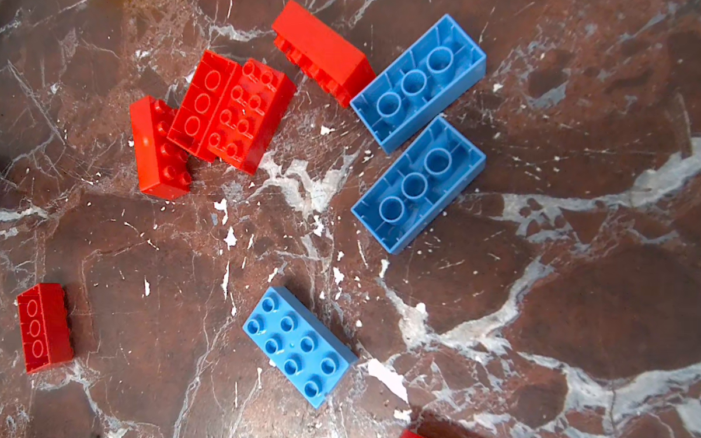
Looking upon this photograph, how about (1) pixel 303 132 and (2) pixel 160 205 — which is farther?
(2) pixel 160 205

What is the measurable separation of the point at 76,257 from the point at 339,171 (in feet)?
0.802

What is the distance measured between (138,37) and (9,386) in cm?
32.1

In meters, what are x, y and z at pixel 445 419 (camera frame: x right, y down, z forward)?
(0.049, 0.100, 0.216)

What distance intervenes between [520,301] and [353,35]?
177 mm

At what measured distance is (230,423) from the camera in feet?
0.818

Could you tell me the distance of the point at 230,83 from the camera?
0.256 m

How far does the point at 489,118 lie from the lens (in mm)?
231

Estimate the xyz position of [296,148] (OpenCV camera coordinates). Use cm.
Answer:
(-3.8, -4.3, 26.2)

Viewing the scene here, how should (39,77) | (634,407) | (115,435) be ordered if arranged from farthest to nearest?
(39,77), (115,435), (634,407)

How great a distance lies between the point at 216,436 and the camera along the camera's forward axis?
9.88 inches

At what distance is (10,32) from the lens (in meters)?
0.376

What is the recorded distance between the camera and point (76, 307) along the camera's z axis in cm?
30.3

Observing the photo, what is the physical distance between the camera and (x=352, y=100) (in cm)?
22.9

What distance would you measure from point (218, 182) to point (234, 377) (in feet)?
0.420

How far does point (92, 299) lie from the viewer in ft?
0.979

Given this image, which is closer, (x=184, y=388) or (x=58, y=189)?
(x=184, y=388)

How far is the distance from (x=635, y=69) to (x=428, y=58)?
0.095 m

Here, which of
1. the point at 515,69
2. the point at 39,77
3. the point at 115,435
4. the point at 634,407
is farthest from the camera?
the point at 39,77

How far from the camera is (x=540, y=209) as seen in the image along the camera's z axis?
0.218 meters

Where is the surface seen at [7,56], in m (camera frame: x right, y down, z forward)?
(-0.364, -0.161, 0.373)
